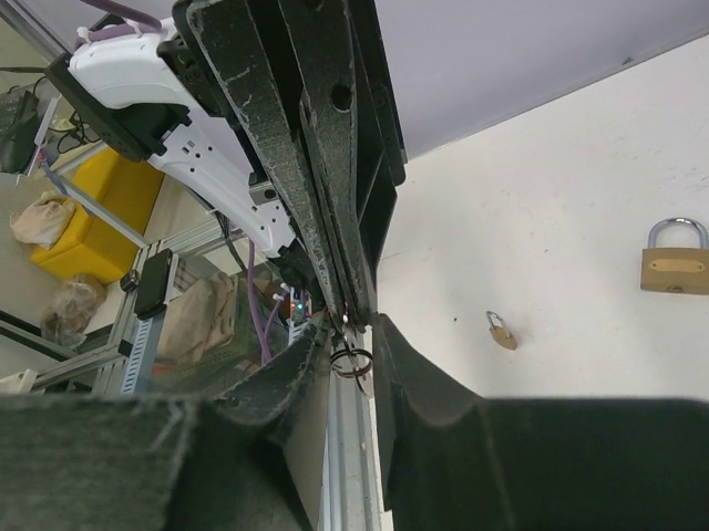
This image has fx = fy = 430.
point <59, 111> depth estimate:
27.6 in
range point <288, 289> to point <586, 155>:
20.1 in
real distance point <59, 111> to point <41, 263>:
85.5 in
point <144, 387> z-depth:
31.8 in
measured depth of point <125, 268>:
100.5 in
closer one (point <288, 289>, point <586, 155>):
point <586, 155>
